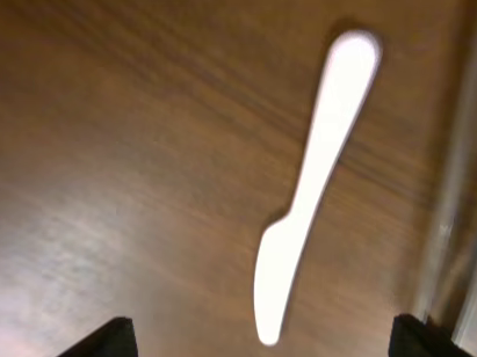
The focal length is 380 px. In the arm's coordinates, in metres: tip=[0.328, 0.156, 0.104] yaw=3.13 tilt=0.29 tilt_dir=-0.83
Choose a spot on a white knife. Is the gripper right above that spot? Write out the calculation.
White knife: at (353, 57)
Going straight down, the gripper lands at: (306, 216)
Gap right in the picture ≈ 0.019 m
Gap up in the picture ≈ 0.079 m
Picture right, in the arm's axes = (cos(yaw), sin(yaw)) = (cos(3.13), sin(3.13)) = (-1.000, 0.012)
Picture up, in the arm's axes = (-sin(yaw), cos(yaw)) = (-0.012, -1.000)
Move = gap right × picture right + gap up × picture up = 0.019 × (-1.000, 0.012) + 0.079 × (-0.012, -1.000) = (-0.020, -0.079) m
New position = tip + move = (0.328, 0.156) + (-0.020, -0.079) = (0.308, 0.077) m
Length of the move = √((-0.020)² + (-0.079)²) = 0.081 m
Lined up (within 0.02 m)? 0.081 ≥ 0.02, so no
